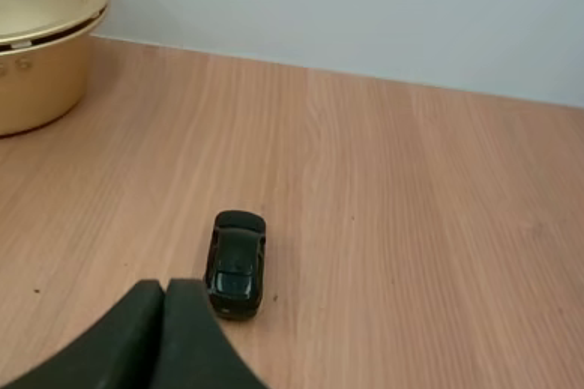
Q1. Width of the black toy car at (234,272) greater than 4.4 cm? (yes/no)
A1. No

